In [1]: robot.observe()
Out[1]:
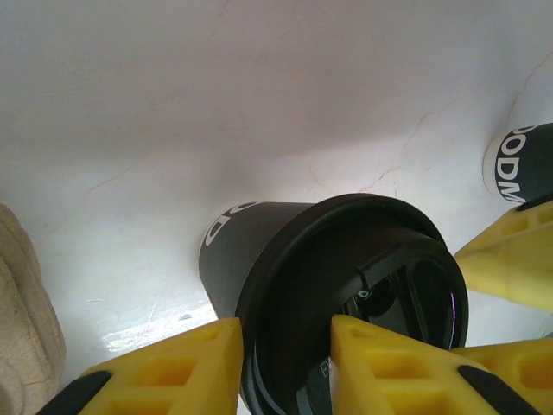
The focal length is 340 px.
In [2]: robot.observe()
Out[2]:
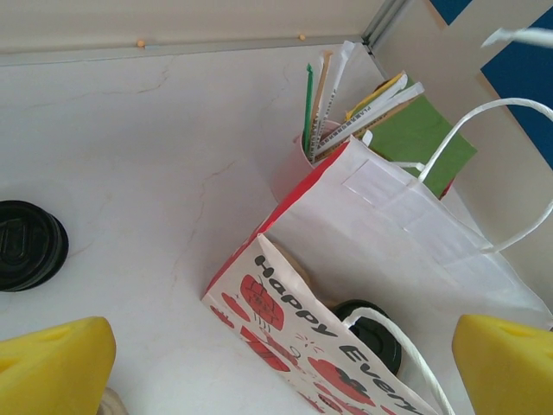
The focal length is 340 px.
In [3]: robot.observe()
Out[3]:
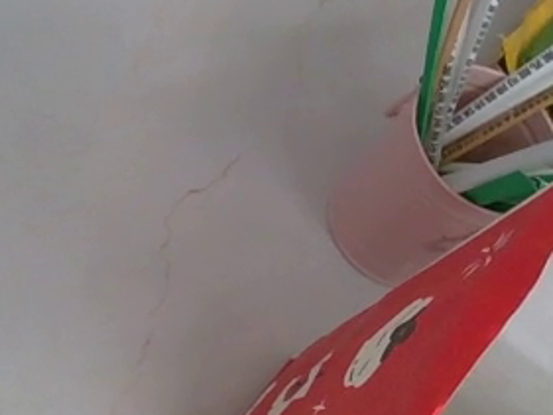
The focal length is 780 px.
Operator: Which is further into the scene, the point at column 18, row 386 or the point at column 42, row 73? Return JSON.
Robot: {"value": "point at column 42, row 73"}
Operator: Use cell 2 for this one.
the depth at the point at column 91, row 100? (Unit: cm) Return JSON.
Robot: {"value_cm": 47.6}
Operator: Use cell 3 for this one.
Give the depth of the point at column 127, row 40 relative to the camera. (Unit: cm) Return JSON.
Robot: {"value_cm": 49.5}
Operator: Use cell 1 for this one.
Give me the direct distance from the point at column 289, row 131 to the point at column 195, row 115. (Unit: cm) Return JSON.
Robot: {"value_cm": 5.9}
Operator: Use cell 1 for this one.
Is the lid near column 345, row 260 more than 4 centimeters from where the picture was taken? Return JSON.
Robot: {"value": true}
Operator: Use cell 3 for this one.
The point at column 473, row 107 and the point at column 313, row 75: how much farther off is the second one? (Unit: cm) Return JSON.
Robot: {"value_cm": 9.4}
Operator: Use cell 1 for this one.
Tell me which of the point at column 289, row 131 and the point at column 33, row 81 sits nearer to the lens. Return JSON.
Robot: {"value": "point at column 33, row 81"}
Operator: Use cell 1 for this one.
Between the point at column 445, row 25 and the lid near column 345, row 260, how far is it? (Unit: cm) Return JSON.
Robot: {"value_cm": 25.4}
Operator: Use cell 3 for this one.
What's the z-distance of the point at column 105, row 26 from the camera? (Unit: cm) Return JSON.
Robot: {"value_cm": 49.3}
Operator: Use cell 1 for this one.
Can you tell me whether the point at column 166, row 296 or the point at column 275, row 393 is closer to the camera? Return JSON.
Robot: {"value": "point at column 275, row 393"}
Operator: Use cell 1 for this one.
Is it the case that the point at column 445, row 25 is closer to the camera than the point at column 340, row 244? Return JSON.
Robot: {"value": false}
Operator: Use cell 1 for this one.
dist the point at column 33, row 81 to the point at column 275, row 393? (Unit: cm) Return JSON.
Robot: {"value_cm": 16.6}
